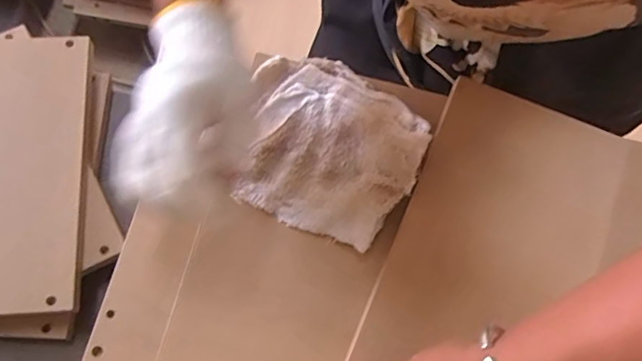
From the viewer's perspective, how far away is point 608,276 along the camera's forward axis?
0.963 feet

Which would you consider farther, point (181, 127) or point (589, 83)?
point (589, 83)

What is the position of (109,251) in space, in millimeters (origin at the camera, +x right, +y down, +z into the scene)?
(-212, 71, 485)

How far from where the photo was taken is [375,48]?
0.602m

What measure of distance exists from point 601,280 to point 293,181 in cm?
23.7

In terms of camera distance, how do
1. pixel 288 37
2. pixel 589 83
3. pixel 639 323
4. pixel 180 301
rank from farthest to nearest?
pixel 288 37
pixel 589 83
pixel 180 301
pixel 639 323

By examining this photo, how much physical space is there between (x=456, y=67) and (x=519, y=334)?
306 millimetres

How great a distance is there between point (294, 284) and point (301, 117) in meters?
0.152

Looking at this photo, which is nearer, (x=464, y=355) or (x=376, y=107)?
(x=464, y=355)

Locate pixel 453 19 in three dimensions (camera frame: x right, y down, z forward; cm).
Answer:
(9.9, -12.2, 40.6)

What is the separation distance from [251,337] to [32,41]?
41.3cm

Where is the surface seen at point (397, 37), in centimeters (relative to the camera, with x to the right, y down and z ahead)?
(7.6, -14.6, 54.0)

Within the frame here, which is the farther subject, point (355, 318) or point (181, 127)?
point (355, 318)

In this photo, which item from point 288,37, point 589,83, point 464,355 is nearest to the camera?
point 464,355

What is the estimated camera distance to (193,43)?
344 millimetres

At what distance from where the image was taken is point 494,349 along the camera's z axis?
31.1 centimetres

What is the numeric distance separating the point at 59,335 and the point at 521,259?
43.1 cm

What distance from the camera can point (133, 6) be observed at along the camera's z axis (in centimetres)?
125.0

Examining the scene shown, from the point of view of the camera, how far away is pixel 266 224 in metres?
0.436

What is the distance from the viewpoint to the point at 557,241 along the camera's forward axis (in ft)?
1.466

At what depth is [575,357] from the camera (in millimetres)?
279

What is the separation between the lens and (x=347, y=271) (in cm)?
43.4

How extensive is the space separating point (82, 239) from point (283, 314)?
0.708ft
